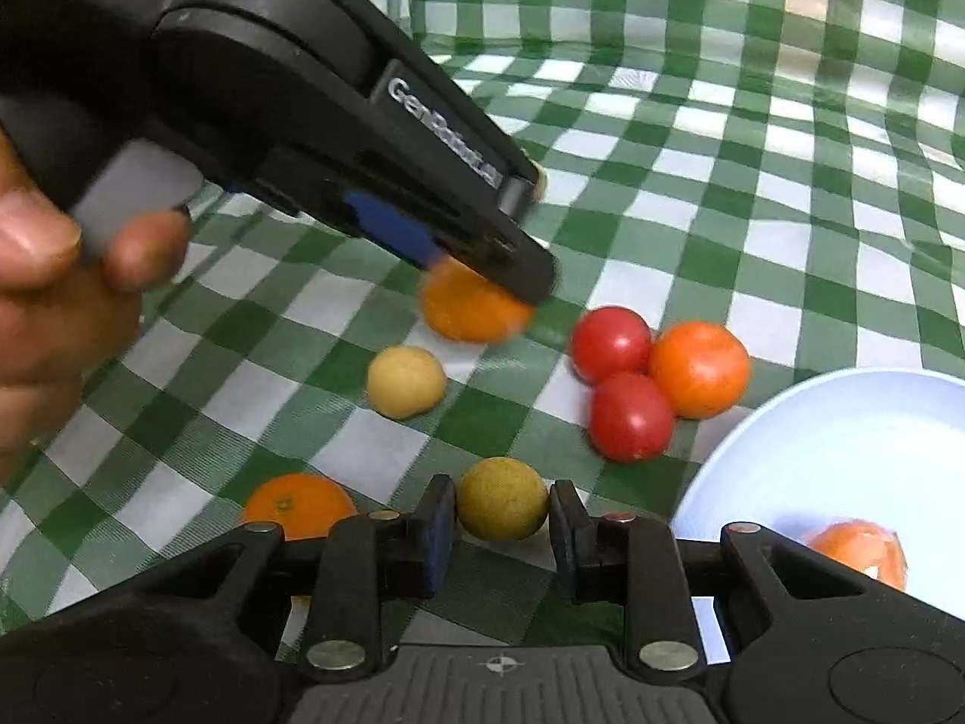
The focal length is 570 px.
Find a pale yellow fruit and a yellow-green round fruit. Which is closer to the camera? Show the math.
Pale yellow fruit: pixel (407, 382), depth ~ 20.0 cm
Yellow-green round fruit: pixel (503, 499), depth ~ 13.6 cm
Compare the depths: 13.6 < 20.0
Answer: yellow-green round fruit
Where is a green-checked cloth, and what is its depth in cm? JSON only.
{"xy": [810, 156], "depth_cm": 30.6}
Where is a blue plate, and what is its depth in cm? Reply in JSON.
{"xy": [961, 458], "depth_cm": 16.3}
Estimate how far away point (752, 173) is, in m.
0.300
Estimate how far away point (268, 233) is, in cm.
28.6
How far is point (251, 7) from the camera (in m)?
0.068
